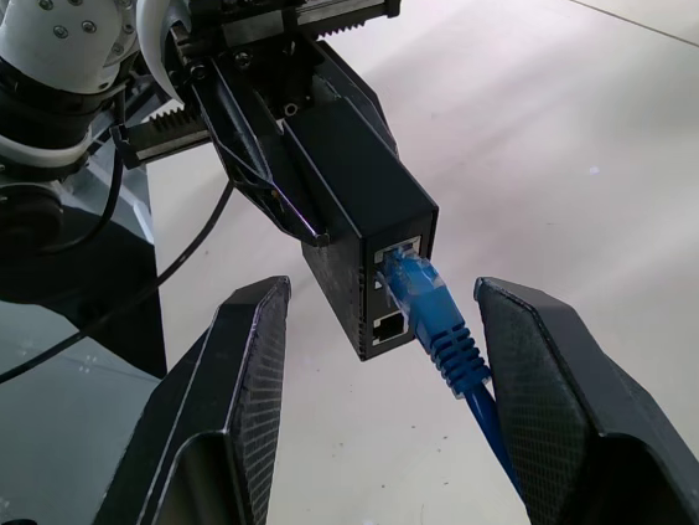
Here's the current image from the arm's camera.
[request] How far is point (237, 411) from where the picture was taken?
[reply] 6.2 cm
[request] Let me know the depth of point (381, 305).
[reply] 11.4 cm
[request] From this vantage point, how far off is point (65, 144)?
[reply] 23.6 cm
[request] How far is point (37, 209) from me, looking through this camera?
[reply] 26.1 cm
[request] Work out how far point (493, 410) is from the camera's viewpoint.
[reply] 9.3 cm
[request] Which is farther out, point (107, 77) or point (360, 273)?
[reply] point (107, 77)
